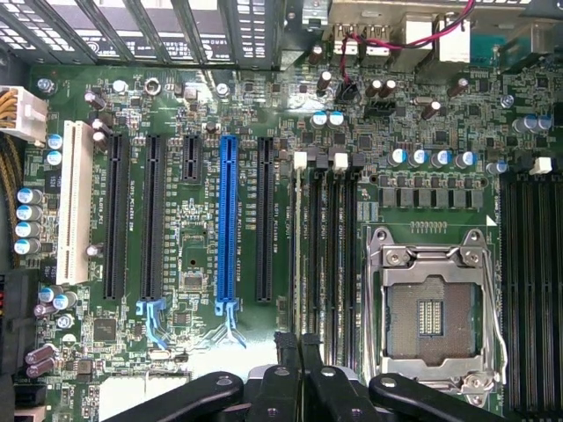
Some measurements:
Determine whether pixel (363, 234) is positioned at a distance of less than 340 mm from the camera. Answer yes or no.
Yes.
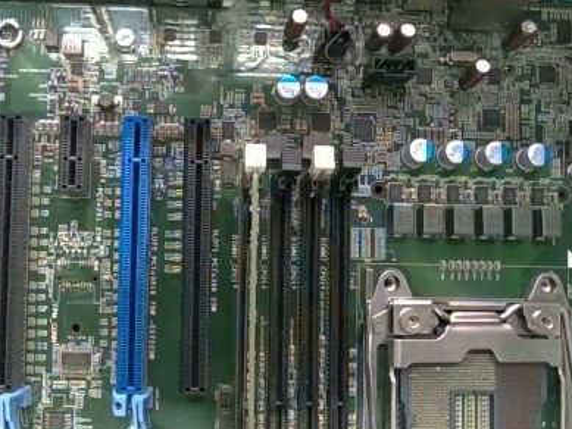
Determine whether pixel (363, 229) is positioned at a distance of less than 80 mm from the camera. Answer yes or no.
No.
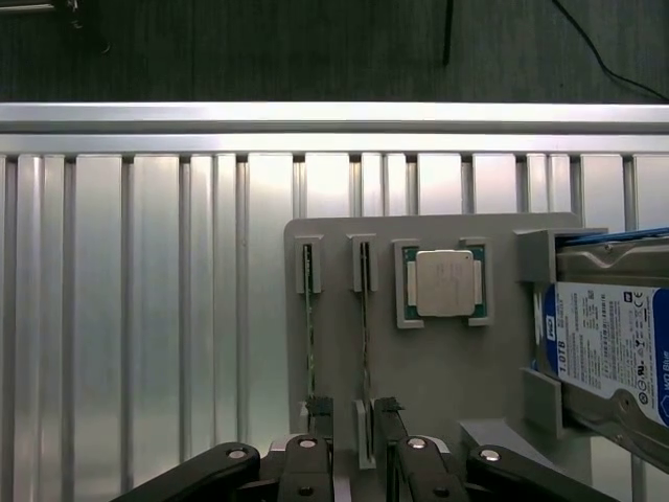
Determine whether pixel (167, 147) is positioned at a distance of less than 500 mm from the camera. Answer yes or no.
Yes.
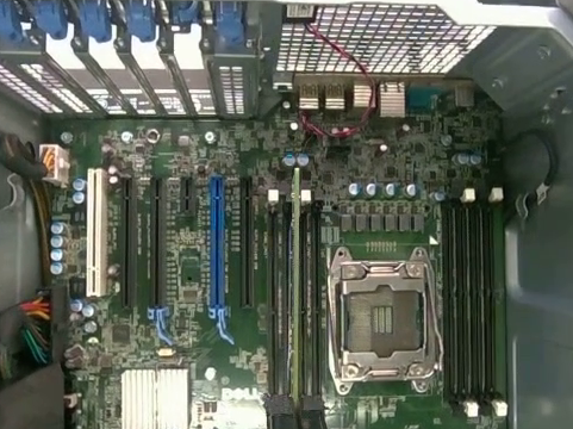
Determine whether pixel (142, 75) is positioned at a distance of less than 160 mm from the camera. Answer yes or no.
No.
